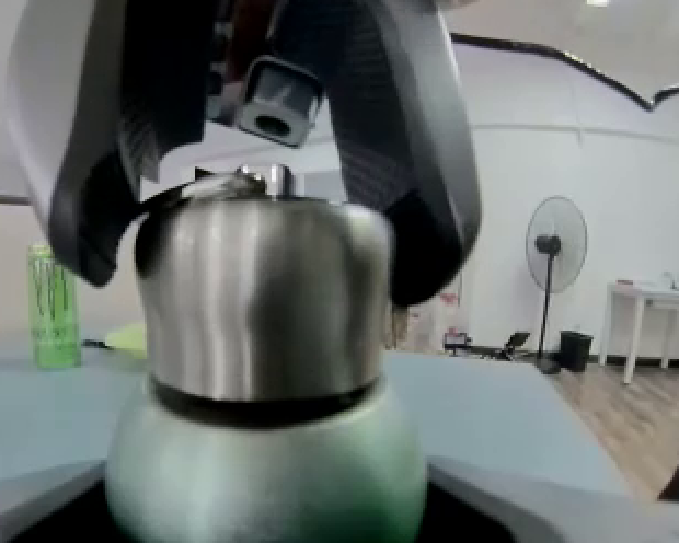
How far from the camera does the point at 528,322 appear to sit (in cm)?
316.8

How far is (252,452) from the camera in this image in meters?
0.059

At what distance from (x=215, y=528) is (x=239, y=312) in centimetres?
4.8

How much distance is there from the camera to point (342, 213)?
0.066m

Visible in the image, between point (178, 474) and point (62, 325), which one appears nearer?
point (178, 474)

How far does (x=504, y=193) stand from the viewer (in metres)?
3.163

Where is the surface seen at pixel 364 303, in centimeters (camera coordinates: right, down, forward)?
(0.5, 0.7, 7.1)

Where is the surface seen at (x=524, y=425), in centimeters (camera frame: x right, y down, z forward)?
(15.7, 12.1, 25.1)

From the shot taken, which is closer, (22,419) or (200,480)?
(200,480)

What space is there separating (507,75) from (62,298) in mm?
3908

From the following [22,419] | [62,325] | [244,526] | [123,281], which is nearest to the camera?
[244,526]

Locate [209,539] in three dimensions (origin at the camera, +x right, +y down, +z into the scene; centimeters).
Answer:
(-2.5, 5.8, 5.3)

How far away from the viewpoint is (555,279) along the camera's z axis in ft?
9.713

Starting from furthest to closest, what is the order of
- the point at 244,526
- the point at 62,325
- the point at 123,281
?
the point at 123,281 → the point at 62,325 → the point at 244,526

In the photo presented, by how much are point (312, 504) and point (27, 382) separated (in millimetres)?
365

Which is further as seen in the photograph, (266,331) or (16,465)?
(16,465)

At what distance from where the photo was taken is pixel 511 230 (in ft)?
10.418

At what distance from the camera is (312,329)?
0.210 ft

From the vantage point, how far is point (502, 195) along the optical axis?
10.404 feet

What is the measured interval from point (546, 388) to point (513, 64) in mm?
3741

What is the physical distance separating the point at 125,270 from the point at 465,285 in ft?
10.399

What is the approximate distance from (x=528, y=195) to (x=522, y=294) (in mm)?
923

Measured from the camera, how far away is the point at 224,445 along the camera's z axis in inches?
2.29
